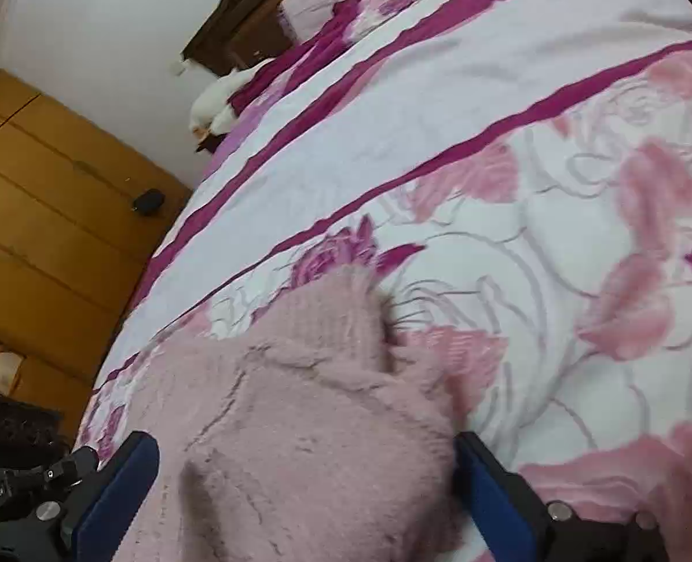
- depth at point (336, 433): 100 millimetres
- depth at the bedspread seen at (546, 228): 107 millimetres
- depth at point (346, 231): 201 millimetres
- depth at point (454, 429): 94 millimetres
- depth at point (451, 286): 127 millimetres
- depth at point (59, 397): 1343 millimetres
